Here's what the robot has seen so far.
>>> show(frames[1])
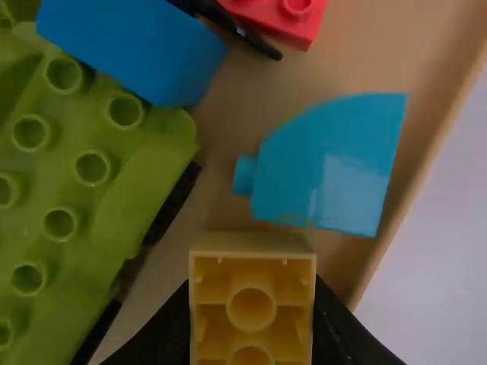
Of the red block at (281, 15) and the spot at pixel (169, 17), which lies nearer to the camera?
the spot at pixel (169, 17)

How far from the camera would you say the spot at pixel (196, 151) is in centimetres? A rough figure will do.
8 cm

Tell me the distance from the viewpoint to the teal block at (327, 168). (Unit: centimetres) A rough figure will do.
7 cm

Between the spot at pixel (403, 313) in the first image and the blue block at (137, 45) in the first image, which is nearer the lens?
the blue block at (137, 45) in the first image

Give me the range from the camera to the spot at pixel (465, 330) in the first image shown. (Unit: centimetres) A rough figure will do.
11 cm

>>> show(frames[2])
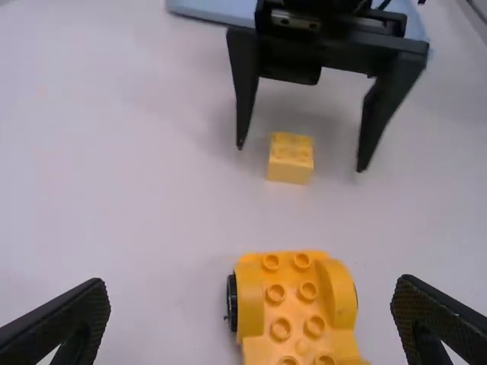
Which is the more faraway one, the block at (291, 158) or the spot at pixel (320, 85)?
the spot at pixel (320, 85)

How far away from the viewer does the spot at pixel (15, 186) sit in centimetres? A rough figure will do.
19 cm

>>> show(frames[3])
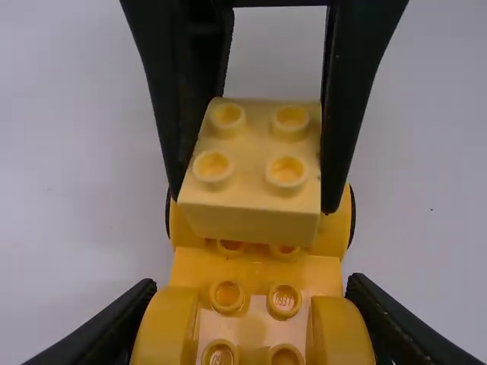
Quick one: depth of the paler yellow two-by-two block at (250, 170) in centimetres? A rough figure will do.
7 cm

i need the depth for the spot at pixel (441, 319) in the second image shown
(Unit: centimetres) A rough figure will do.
7 cm

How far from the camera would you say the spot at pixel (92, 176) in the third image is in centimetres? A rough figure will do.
13 cm

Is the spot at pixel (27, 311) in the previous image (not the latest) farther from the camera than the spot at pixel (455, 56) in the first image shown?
yep

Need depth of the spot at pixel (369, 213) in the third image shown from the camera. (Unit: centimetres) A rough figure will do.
12 cm

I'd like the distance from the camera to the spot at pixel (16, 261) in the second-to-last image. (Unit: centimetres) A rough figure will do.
16 cm

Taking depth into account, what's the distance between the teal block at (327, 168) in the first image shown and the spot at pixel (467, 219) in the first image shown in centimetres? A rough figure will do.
7 cm

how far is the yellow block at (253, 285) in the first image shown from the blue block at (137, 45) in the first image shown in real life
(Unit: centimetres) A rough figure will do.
6 cm

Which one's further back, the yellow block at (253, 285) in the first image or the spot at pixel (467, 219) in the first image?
the spot at pixel (467, 219) in the first image

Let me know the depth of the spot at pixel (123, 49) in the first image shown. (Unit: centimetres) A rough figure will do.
6 cm

